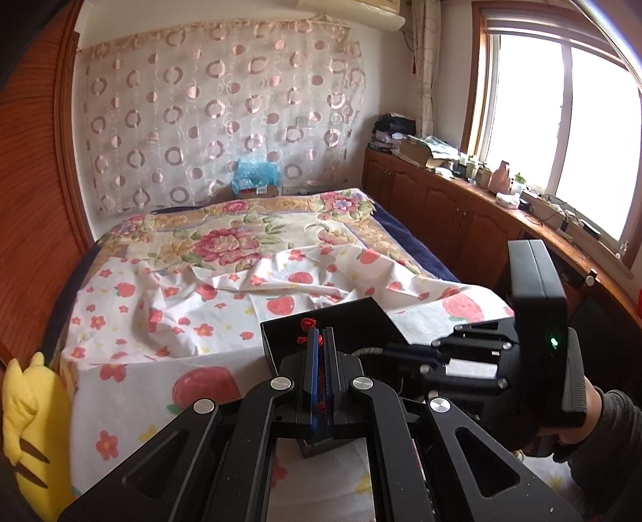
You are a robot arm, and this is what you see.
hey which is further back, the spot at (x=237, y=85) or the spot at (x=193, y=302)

spot at (x=237, y=85)

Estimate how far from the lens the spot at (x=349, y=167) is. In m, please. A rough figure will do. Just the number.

2.1

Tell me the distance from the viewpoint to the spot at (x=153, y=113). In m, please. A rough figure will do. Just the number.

1.2

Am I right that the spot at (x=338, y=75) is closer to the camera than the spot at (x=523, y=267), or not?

No

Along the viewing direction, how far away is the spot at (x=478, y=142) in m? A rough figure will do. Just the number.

1.4

